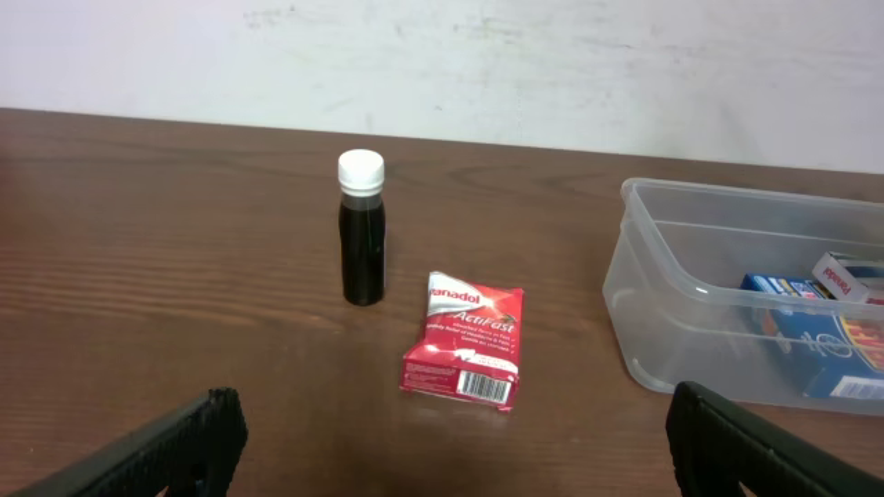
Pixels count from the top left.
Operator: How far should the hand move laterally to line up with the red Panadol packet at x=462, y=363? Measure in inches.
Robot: I'd say 0.4 inches right.
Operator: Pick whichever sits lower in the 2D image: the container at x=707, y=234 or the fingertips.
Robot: The fingertips are lower in the 2D image.
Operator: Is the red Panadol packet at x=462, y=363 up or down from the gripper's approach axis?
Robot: The gripper should go down.
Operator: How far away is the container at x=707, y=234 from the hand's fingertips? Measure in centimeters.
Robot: Roughly 31.5 centimeters.
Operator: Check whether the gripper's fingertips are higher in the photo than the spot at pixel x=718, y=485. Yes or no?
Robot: Yes.
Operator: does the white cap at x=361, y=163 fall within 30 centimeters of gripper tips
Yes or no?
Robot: yes
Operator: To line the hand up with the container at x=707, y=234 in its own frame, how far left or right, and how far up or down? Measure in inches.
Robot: It's 7.8 inches right and 2.6 inches down in the gripper's frame.
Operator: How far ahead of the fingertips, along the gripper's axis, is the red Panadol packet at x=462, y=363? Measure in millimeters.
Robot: It's 138 millimeters.
